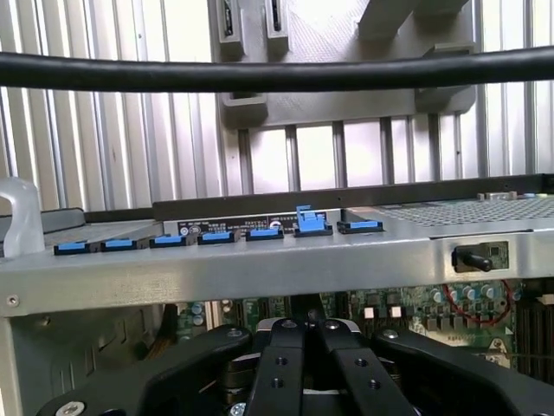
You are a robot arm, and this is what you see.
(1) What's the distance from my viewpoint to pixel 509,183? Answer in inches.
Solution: 10.4 inches
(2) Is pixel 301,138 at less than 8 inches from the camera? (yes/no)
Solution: no
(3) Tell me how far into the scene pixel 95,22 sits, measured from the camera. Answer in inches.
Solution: 11.0 inches
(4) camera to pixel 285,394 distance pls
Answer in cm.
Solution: 7.5 centimetres
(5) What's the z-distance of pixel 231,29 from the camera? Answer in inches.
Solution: 9.8 inches
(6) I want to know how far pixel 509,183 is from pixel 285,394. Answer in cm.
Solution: 27.0 centimetres
